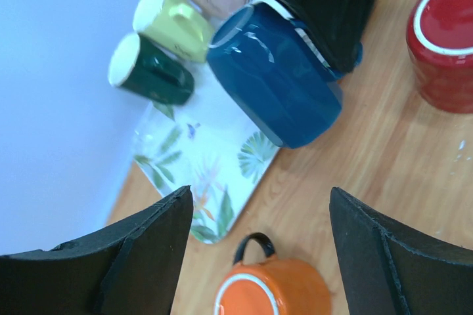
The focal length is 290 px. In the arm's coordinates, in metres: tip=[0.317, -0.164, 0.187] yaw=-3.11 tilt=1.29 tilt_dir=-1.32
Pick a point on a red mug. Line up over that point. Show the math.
Red mug: at (472, 36)
Where the gripper would land: (364, 224)
Offset right in the picture ≈ 0.112 m
Offset up in the picture ≈ 0.112 m
Picture right, in the arm's axes = (cos(yaw), sin(yaw)) = (cos(-3.11), sin(-3.11)) = (-1.000, -0.032)
Picture up, in the arm's axes = (-sin(yaw), cos(yaw)) = (0.032, -1.000)
Move = offset right · picture right + offset up · picture up = 0.112 · (-1.000, -0.032) + 0.112 · (0.032, -1.000) = (-0.108, -0.116) m
New position = tip + move = (0.317, -0.164) + (-0.108, -0.116) = (0.209, -0.280) m
Length of the move = √((-0.108)² + (-0.116)²) = 0.158 m
Lined up before the move (within 0.02 m)? 0.158 ≥ 0.02, so no
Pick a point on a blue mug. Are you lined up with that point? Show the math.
Blue mug: at (270, 72)
Where the gripper would land: (364, 224)
Offset right in the picture ≈ -0.009 m
Offset up in the picture ≈ 0.093 m
Picture right, in the arm's axes = (cos(yaw), sin(yaw)) = (cos(-3.11), sin(-3.11)) = (-1.000, -0.032)
Picture up, in the arm's axes = (-sin(yaw), cos(yaw)) = (0.032, -1.000)
Move = offset right · picture right + offset up · picture up = -0.009 · (-1.000, -0.032) + 0.093 · (0.032, -1.000) = (0.012, -0.093) m
New position = tip + move = (0.317, -0.164) + (0.012, -0.093) = (0.329, -0.257) m
Length of the move = √(0.012² + (-0.093)²) = 0.094 m
Lined up (within 0.02 m)? 0.094 ≥ 0.02, so no
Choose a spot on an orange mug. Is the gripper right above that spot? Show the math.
Orange mug: at (276, 287)
Where the gripper would land: (364, 224)
Offset right in the picture ≈ -0.052 m
Offset up in the picture ≈ -0.055 m
Picture right, in the arm's axes = (cos(yaw), sin(yaw)) = (cos(-3.11), sin(-3.11)) = (-1.000, -0.032)
Picture up, in the arm's axes = (-sin(yaw), cos(yaw)) = (0.032, -1.000)
Move = offset right · picture right + offset up · picture up = -0.052 · (-1.000, -0.032) + (-0.055) · (0.032, -1.000) = (0.050, 0.057) m
New position = tip + move = (0.317, -0.164) + (0.050, 0.057) = (0.367, -0.107) m
Length of the move = √(0.050² + 0.057²) = 0.076 m
Lined up (within 0.02 m)? 0.076 ≥ 0.02, so no
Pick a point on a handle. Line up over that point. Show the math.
Handle: at (259, 236)
Where the gripper would land: (364, 224)
Offset right in the picture ≈ -0.108 m
Offset up in the picture ≈ -0.010 m
Picture right, in the arm's axes = (cos(yaw), sin(yaw)) = (cos(-3.11), sin(-3.11)) = (-1.000, -0.032)
Picture up, in the arm's axes = (-sin(yaw), cos(yaw)) = (0.032, -1.000)
Move = offset right · picture right + offset up · picture up = -0.108 · (-1.000, -0.032) + (-0.010) · (0.032, -1.000) = (0.108, 0.013) m
New position = tip + move = (0.317, -0.164) + (0.108, 0.013) = (0.425, -0.151) m
Length of the move = √(0.108² + 0.013²) = 0.109 m
Lined up before the move (within 0.02 m)? 0.109 ≥ 0.02, so no
